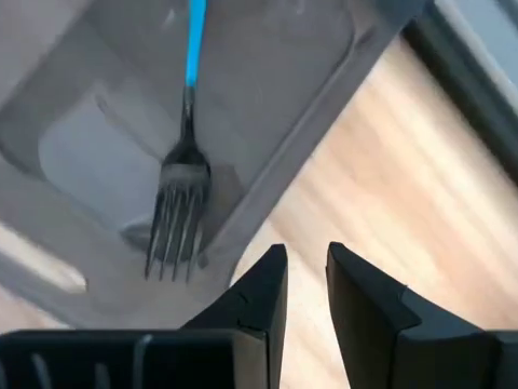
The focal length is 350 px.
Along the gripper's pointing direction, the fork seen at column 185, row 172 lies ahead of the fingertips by 79 millimetres.
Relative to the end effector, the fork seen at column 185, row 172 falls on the left.
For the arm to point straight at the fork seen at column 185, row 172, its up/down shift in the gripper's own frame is 4 millimetres up.
